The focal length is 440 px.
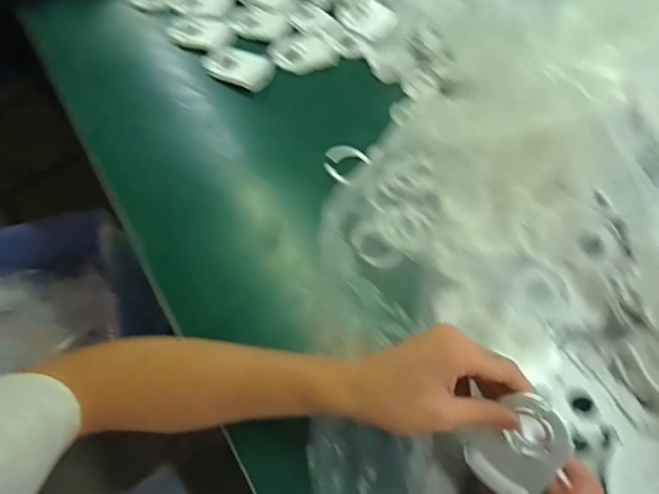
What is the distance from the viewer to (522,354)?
400mm

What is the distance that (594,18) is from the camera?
0.47 m

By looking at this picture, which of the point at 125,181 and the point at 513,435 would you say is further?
the point at 125,181

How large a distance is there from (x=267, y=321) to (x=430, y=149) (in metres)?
0.27

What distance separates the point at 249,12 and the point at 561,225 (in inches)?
20.76

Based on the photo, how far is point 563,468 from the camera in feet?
0.97

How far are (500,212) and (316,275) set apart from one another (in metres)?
0.20

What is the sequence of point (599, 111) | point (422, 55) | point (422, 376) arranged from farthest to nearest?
point (422, 55) → point (599, 111) → point (422, 376)

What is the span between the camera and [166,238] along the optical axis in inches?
27.32

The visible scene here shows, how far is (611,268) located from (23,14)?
806 millimetres

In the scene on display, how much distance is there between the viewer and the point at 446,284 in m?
0.43

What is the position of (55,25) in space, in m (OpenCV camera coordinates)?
(-0.381, -0.308, 0.627)

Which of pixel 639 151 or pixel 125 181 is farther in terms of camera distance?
pixel 125 181

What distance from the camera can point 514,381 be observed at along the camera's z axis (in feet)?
0.98

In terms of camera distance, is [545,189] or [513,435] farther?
[545,189]

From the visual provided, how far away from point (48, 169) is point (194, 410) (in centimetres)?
138.3

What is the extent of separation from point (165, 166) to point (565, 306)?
55.7 cm

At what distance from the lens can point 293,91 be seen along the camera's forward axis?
0.64 m

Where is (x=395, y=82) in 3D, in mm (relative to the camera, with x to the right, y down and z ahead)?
(93, -230, 617)

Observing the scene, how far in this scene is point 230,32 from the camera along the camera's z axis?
63.9cm

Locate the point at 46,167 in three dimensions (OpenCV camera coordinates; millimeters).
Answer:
(-895, -253, 1428)

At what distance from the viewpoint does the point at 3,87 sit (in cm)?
137.2

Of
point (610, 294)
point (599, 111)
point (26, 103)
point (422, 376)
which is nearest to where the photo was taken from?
point (422, 376)
